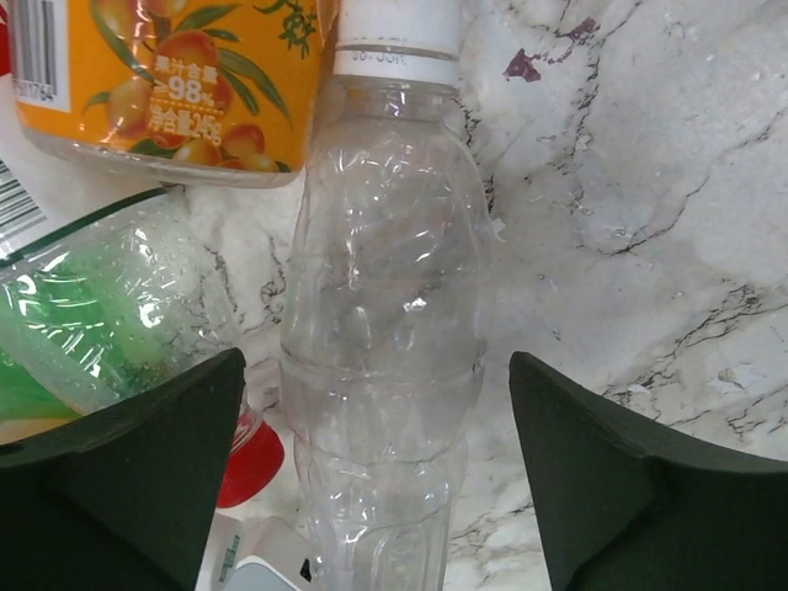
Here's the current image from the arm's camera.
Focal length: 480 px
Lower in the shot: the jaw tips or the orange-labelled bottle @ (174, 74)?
In the shot, the jaw tips appear lower than the orange-labelled bottle @ (174, 74).
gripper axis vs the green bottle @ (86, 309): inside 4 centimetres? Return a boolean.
False
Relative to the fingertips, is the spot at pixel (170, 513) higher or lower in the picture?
In the picture, the spot at pixel (170, 513) appears lower than the fingertips.
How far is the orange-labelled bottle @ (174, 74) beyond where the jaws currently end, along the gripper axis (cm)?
Approximately 0.8 centimetres.
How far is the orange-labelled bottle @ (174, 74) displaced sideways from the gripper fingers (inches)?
Maybe 1.4 inches to the left.
